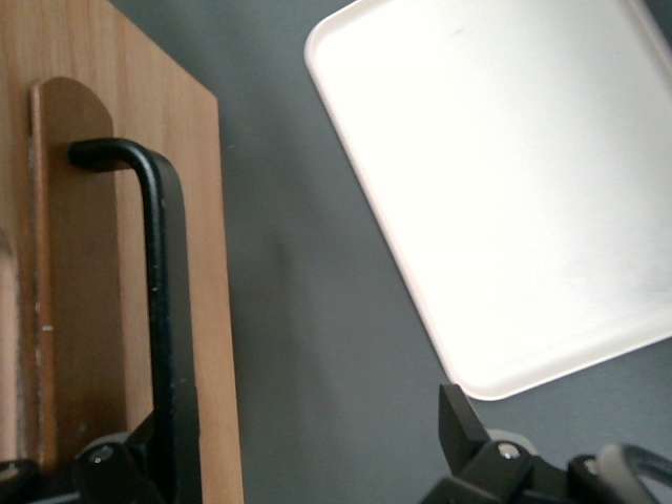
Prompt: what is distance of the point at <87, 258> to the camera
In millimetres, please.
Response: approx. 140 millimetres

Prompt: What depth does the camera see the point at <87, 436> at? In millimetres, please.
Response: approx. 126 millimetres

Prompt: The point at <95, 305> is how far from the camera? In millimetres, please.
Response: approx. 140 millimetres

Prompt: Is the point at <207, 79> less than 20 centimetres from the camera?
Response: nope

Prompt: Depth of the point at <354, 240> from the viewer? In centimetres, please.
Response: approx. 38.1 centimetres

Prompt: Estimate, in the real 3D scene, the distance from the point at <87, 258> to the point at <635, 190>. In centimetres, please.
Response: approx. 39.3 centimetres

